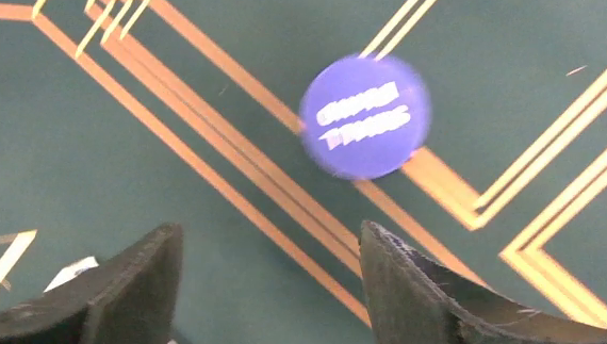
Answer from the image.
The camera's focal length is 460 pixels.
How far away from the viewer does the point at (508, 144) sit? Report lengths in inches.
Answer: About 7.1 in.
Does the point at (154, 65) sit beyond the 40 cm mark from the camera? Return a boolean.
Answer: False
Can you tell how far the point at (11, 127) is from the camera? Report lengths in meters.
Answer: 0.204 m or so.
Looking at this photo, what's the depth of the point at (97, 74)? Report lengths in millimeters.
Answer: I'd estimate 196 mm.
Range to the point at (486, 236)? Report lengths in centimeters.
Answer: I'd say 18.4 cm.
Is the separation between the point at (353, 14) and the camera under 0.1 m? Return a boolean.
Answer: False
